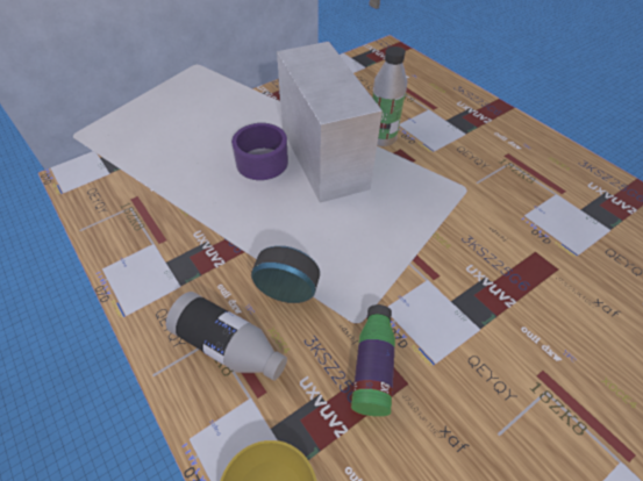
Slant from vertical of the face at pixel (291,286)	0°
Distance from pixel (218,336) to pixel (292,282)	10.9 cm
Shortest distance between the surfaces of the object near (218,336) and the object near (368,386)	8.0 cm
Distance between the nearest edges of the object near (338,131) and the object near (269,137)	1.4 cm
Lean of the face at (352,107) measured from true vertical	90°
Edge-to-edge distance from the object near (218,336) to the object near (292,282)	4.9 cm
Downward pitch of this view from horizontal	51°
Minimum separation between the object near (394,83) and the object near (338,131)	5.0 cm
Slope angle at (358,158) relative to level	90°
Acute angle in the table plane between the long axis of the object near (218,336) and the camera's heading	61°
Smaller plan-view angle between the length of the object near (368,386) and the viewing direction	8°
